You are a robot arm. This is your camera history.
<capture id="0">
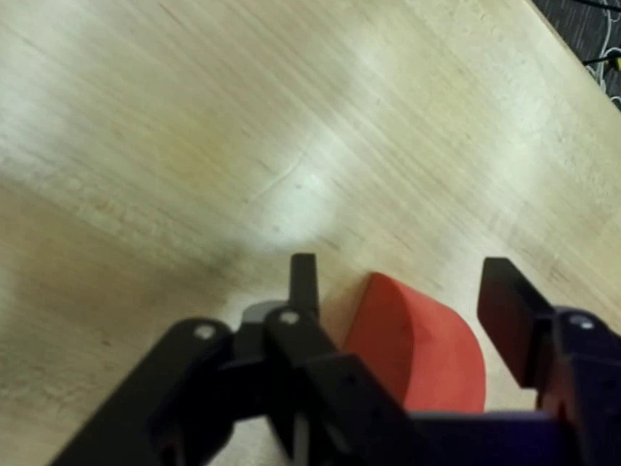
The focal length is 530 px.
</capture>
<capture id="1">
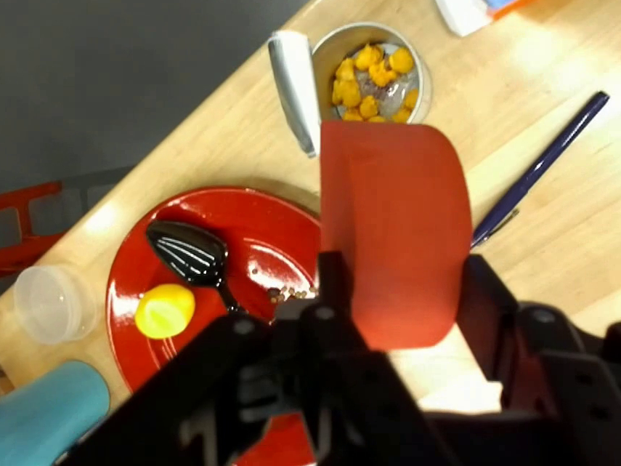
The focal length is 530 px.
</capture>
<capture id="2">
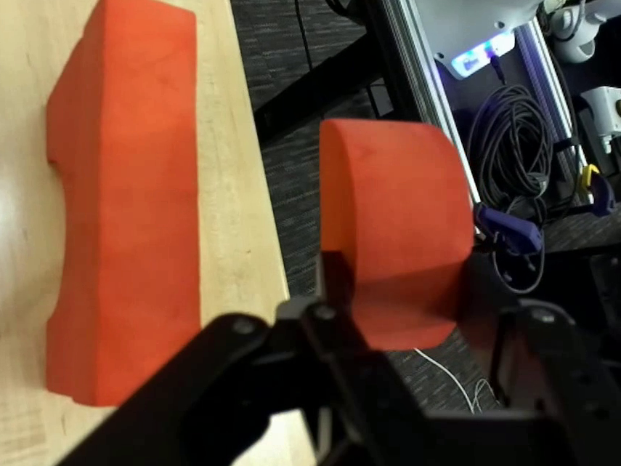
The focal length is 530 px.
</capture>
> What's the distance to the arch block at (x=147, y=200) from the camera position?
roughly 0.194m
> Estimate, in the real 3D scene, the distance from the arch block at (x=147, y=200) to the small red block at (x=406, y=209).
roughly 0.095m
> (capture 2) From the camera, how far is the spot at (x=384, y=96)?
roughly 2.035m
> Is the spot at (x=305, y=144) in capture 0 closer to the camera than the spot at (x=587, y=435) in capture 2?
no
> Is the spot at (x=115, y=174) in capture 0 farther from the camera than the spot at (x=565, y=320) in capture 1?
yes
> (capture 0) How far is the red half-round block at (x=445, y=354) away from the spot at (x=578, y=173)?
roughly 0.142m
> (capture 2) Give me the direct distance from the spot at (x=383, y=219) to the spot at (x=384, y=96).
roughly 1.966m
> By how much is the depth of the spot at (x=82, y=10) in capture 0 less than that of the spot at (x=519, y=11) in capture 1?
0.228m
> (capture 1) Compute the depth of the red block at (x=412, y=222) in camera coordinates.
roughly 0.153m
